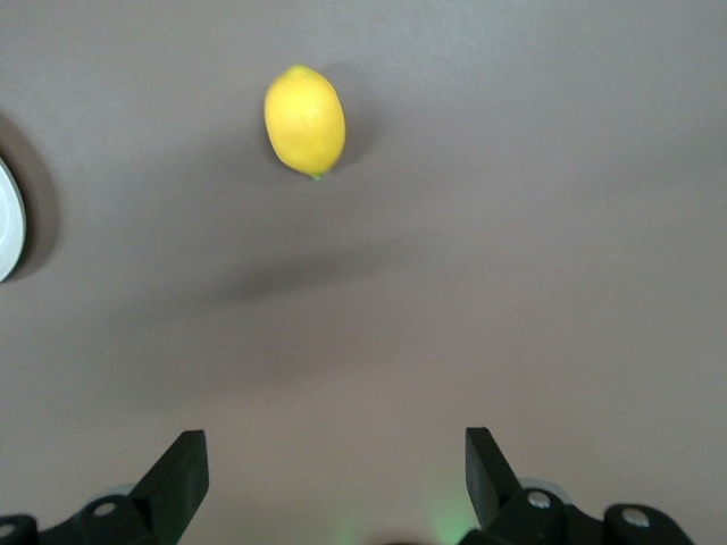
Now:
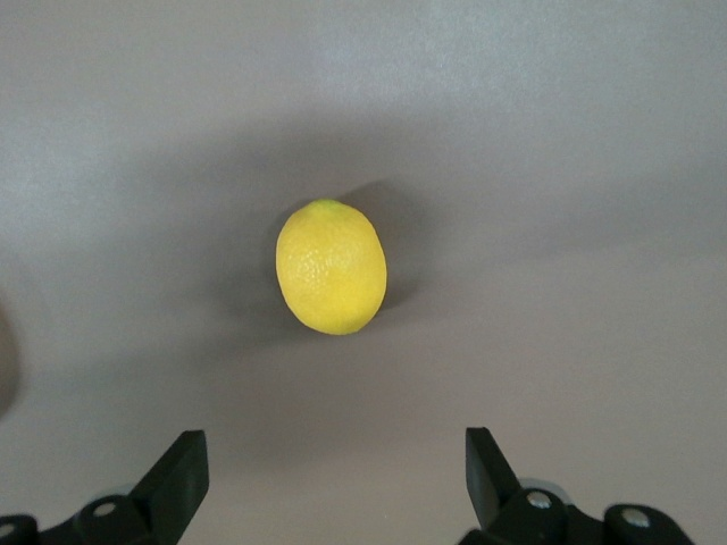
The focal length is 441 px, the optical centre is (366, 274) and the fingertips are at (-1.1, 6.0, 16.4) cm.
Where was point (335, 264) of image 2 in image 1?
[308, 108]
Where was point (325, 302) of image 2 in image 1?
[301, 140]
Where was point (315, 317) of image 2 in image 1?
[293, 152]
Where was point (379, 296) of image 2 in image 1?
[340, 140]
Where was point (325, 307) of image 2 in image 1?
[301, 143]
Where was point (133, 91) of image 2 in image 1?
out of view
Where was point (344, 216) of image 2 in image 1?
[314, 77]
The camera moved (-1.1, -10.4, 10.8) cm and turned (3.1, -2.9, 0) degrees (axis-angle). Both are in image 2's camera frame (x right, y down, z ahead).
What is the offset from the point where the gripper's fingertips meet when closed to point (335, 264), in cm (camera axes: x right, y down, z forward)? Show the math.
Same point in image 1: (308, 108)
Lens distortion: small
Corrected for the turn = (308, 108) rotated by (-3.1, 2.9, 0) degrees = (331, 136)
Disparity in y = 136 - 264 = -128 px
Pixels from centre = 136 - 274 = -138 px
Depth = (focal length × move down - pixels from centre × move ahead) / disparity = (441 × (-10.4) - (-138) × 10.8) / (-128) = (-4586.4 - (-1490.4)) / (-128) = -3096 / (-128) = 24.2 cm
Right of the camera = (x - centre x) × depth / focal length = (335 - 366) × 24.2 / 441 = -1.7 cm
Down from the camera = (y - centre y) × depth / focal length = (264 - 274) × 24.2 / 441 = -0.5 cm
Offset = (right, down, depth) - fingertips = (-1.7, -0.5, 24.2) - (-1.1, 6.0, 16.4) = (-0.6, -6.5, 7.8) cm
Would closing now pinch that exact spot? no
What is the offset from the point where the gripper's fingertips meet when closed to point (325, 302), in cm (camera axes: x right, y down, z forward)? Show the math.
Same point in image 1: (301, 140)
Lens distortion: small
Corrected for the turn = (301, 140) rotated by (-3.1, 2.9, 0) degrees = (324, 166)
Disparity in y = 166 - 302 = -136 px
Pixels from centre = 166 - 274 = -108 px
Depth = (focal length × move down - pixels from centre × move ahead) / disparity = (441 × (-10.4) - (-108) × 10.8) / (-136) = (-4586.4 - (-1166.4)) / (-136) = -3420 / (-136) = 25.1 cm
Right of the camera = (x - centre x) × depth / focal length = (325 - 366) × 25.1 / 441 = -2.3 cm
Down from the camera = (y - centre y) × depth / focal length = (302 - 274) × 25.1 / 441 = 1.6 cm
Offset = (right, down, depth) - fingertips = (-2.3, 1.6, 25.1) - (-1.1, 6.0, 16.4) = (-1.2, -4.4, 8.7) cm
Would closing now pinch that exact spot? no
